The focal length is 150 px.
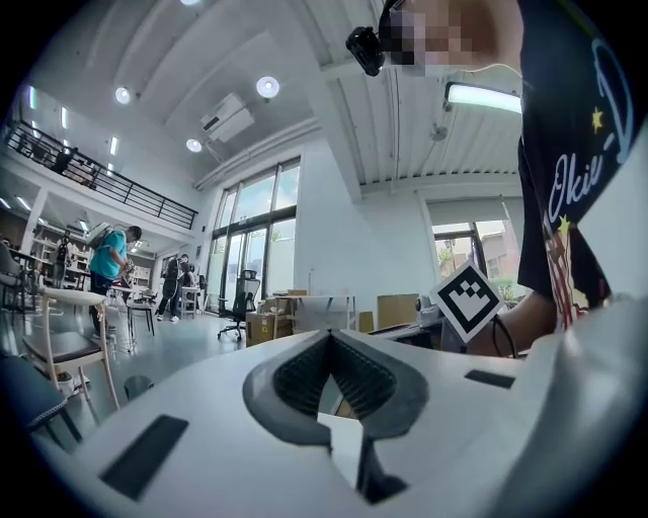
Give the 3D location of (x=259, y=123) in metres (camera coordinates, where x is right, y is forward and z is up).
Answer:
(-1.870, 3.265, 3.691)

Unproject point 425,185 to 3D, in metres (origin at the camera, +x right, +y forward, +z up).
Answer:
(1.635, 2.156, 1.177)

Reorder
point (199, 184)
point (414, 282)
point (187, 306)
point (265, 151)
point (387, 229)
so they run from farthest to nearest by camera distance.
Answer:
point (199, 184), point (265, 151), point (187, 306), point (387, 229), point (414, 282)

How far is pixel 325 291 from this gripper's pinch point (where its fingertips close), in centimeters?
240.5

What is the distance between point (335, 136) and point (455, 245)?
2.425 metres

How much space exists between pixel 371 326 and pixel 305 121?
4.594 m

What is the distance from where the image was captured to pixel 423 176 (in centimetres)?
218.4

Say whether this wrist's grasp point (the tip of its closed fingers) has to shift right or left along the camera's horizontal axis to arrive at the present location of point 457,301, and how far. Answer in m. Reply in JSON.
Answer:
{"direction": "right", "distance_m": 0.116}

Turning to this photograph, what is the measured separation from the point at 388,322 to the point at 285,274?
2153mm

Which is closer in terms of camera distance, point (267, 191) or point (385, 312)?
point (385, 312)

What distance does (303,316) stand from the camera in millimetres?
2292

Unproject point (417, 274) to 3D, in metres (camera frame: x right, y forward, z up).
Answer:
(1.333, 2.060, -0.270)

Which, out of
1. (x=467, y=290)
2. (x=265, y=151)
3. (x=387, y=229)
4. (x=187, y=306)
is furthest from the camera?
(x=265, y=151)

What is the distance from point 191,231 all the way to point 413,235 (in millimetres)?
6284

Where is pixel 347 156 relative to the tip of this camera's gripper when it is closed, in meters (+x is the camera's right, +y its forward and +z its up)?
(0.243, 1.551, 1.272)

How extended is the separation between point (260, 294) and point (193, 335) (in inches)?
61.57

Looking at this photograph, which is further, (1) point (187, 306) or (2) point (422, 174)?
(1) point (187, 306)

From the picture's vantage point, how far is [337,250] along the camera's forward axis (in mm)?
2538

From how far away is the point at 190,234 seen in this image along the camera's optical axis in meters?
4.145

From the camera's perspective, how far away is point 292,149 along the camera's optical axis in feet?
11.670

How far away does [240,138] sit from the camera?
3.604 meters

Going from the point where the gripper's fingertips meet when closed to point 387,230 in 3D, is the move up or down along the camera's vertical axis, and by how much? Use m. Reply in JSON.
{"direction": "up", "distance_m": 0.474}

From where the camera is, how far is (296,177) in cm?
366.6

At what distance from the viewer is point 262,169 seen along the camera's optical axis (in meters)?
4.142

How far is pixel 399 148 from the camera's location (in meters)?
1.714

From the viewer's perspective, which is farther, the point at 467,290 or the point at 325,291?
the point at 325,291

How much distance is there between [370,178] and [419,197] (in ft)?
2.947
